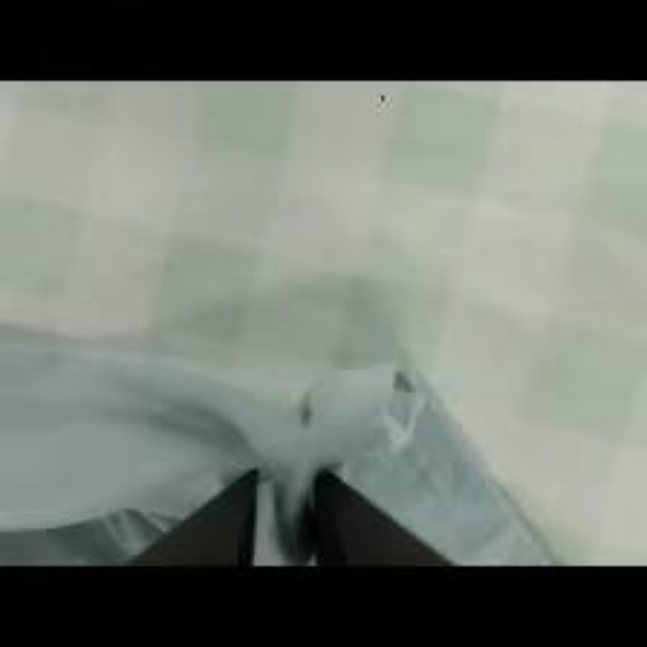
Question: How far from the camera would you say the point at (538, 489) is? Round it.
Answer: I'd say 27 centimeters.

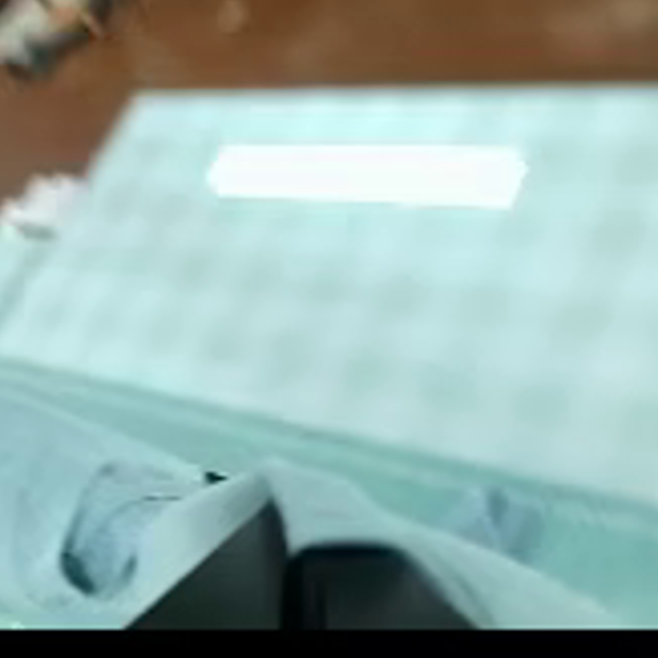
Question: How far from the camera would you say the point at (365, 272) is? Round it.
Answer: I'd say 82 centimeters.

